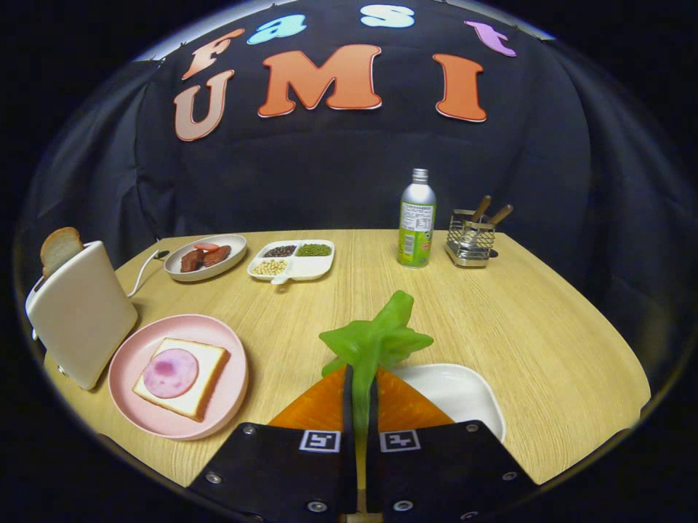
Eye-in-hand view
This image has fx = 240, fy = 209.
Let's figure out how wide the bottle is. Give it in millimetres. Spell it out.
Answer: sixty-three millimetres
Who's farther from the camera here, the divided tray at x=311, y=269 or the wooden table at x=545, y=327?
Answer: the divided tray
The bottle — depth (millimetres)? Spell it out.
Answer: four hundred one millimetres
What's the z-distance of the white tray at x=464, y=395 from the camera (millimetres)? Spell it out.
Answer: one hundred eighty millimetres
